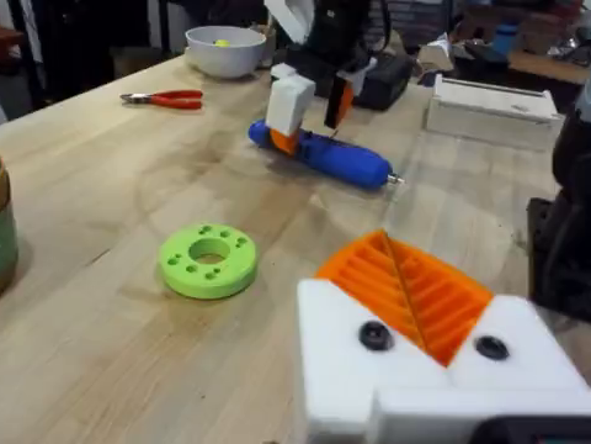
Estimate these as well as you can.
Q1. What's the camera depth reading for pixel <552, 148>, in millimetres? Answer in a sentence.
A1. Pixel <552, 148> has a depth from the camera of 720mm.

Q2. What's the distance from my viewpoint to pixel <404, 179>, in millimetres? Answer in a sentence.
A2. From where the picture was taken, pixel <404, 179> is about 599mm away.

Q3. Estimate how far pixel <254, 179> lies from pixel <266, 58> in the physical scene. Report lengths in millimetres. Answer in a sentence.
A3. distance from pixel <266, 58> to pixel <254, 179> is roughly 468mm

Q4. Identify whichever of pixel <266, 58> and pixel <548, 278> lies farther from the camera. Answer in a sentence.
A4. Of pixel <266, 58> and pixel <548, 278>, the one farther from the camera is pixel <266, 58>.

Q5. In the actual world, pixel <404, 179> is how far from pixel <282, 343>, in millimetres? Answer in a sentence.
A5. The 3D distance between pixel <404, 179> and pixel <282, 343> comes to 326mm.

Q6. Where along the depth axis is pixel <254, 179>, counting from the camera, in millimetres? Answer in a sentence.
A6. Relative to the camera, pixel <254, 179> sits at a depth of 562mm.

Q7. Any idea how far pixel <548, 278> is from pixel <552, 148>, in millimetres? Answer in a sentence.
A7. Pixel <548, 278> and pixel <552, 148> sit about 368mm from each other.

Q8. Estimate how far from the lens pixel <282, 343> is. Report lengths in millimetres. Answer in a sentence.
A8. In this image, the depth of pixel <282, 343> is roughly 355mm.

